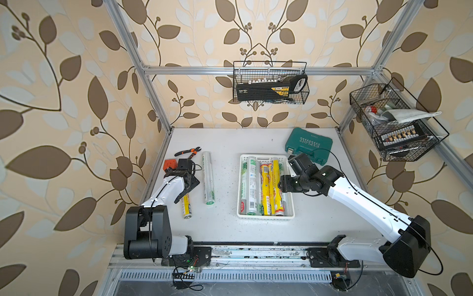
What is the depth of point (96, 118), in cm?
67.7
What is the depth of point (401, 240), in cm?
39.1
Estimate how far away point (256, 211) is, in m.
0.82
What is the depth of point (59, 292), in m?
0.55
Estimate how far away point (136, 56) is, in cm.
87.4
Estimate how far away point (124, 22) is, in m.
0.79
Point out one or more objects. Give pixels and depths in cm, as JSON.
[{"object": "white plastic basket", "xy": [259, 197], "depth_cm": 87.6}, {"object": "white green wrap roll long", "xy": [252, 199], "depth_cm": 83.3}, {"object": "green tool case", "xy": [317, 148], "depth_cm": 106.7}, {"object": "socket bit set", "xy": [410, 133], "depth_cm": 66.8}, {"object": "white paper bundle", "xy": [402, 116], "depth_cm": 64.4}, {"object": "black yellow tool box", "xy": [281, 87], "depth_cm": 82.2}]
